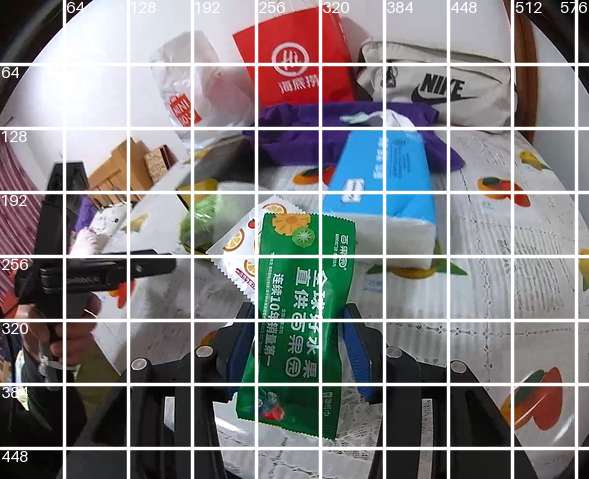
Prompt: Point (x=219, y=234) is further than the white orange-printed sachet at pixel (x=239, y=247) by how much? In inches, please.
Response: Something like 2.6 in.

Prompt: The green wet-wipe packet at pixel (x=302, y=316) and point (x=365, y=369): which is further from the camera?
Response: I think the green wet-wipe packet at pixel (x=302, y=316).

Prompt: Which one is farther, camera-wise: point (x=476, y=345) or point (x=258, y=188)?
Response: That's point (x=258, y=188).

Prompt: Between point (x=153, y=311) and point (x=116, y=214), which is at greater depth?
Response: It's point (x=116, y=214).

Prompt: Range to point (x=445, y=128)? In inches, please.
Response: Approximately 12.2 in.

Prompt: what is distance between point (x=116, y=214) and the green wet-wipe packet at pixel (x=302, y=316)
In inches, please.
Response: I'd say 55.4 in.

